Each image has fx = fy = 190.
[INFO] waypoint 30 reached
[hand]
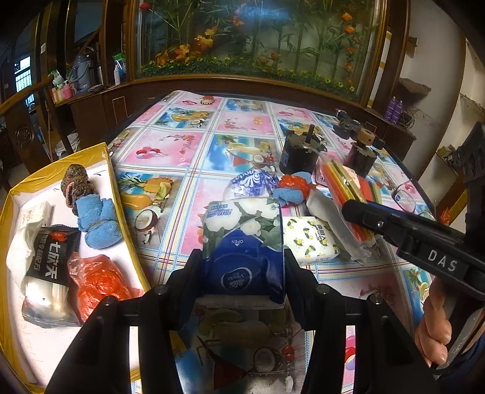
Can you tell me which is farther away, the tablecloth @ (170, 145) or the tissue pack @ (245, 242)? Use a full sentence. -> Out of the tablecloth @ (170, 145) and the tissue pack @ (245, 242), the one further from the camera is the tablecloth.
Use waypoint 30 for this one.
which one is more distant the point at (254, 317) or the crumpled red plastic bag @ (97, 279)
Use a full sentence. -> Of the point at (254, 317) and the crumpled red plastic bag @ (97, 279), the one farther from the camera is the point at (254, 317).
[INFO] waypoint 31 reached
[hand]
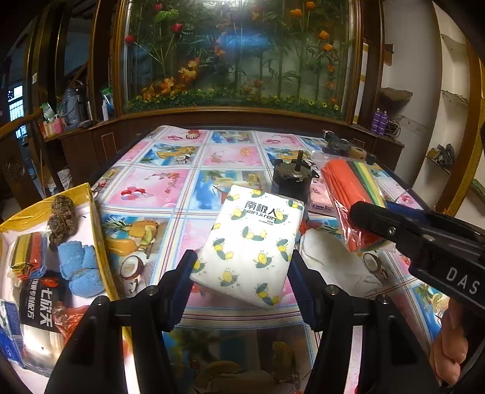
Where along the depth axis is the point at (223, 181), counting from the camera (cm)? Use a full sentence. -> The camera's distance to the point at (223, 181) comes out to 33.7 cm.
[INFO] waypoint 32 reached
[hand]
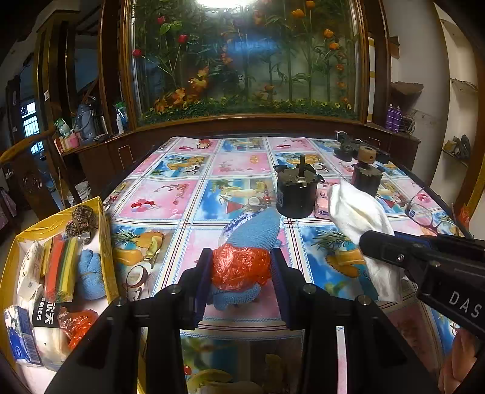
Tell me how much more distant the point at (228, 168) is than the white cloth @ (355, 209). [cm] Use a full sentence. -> With the white cloth @ (355, 209) set to zero depth, the point at (228, 168) sits at 30.1 cm.
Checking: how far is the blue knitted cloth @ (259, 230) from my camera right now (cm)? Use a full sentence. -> The blue knitted cloth @ (259, 230) sits 12.4 cm from the camera.
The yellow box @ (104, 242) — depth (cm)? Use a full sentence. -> Along the camera's viewing axis, the yellow box @ (104, 242) is 18.6 cm out.
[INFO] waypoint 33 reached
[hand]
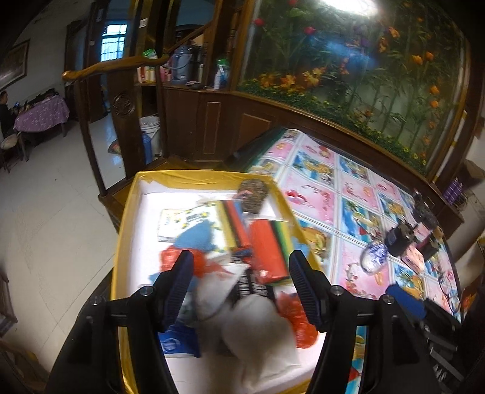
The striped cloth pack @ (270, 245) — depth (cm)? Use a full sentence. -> The estimated depth of the striped cloth pack @ (270, 245) from the camera is 20.6 cm.
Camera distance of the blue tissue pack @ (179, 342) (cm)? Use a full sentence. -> Measured from the camera, the blue tissue pack @ (179, 342) is 12.7 cm away.
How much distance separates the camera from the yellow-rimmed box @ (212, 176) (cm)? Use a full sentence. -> The distance from the camera to the yellow-rimmed box @ (212, 176) is 30.3 cm.
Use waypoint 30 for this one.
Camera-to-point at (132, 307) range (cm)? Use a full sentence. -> The point at (132, 307) sits 6.5 cm from the camera.
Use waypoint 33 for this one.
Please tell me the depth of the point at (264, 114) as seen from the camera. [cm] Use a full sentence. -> The point at (264, 114) sits 130.2 cm from the camera.
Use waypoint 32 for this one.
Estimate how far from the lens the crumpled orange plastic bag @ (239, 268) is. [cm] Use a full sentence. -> The camera depth at the crumpled orange plastic bag @ (239, 268) is 10.4 cm.
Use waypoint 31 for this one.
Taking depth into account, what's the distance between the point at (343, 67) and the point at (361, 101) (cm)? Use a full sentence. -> The Euclidean distance from the point at (343, 67) to the point at (361, 101) measures 37.2 cm.
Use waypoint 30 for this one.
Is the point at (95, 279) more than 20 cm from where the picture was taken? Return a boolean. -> false
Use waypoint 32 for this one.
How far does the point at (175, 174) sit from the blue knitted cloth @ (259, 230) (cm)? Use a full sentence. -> As the crow flies, the blue knitted cloth @ (259, 230) to the point at (175, 174) is 34.4 cm.
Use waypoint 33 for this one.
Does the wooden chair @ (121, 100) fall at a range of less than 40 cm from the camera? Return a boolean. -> false
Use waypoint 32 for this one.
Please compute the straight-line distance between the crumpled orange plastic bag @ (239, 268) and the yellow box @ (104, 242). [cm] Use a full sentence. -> The crumpled orange plastic bag @ (239, 268) and the yellow box @ (104, 242) sit about 19.1 cm from each other.
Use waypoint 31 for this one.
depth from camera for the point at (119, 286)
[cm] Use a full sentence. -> Measured from the camera, the point at (119, 286) is 15.6 cm away.
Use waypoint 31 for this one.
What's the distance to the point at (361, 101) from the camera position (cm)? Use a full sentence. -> Measured from the camera, the point at (361, 101) is 122.8 cm away.
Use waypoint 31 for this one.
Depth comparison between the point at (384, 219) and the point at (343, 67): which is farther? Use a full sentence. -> Checking the point at (384, 219) against the point at (343, 67), the farther from the camera turns out to be the point at (343, 67).
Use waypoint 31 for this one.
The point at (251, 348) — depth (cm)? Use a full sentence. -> The camera's distance to the point at (251, 348) comes out to 12.5 cm.
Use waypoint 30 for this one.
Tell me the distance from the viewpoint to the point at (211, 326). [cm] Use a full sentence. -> Measured from the camera, the point at (211, 326) is 13.8 cm away.
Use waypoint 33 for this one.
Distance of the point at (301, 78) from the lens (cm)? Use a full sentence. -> From where the picture was taken, the point at (301, 78) is about 107.3 cm away.
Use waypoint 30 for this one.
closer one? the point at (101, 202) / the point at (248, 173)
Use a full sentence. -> Looking at the point at (101, 202) and the point at (248, 173), the camera sits closer to the point at (101, 202).
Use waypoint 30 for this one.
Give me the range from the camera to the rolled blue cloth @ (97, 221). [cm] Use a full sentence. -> The camera's distance to the rolled blue cloth @ (97, 221) comes out to 15.1 cm.
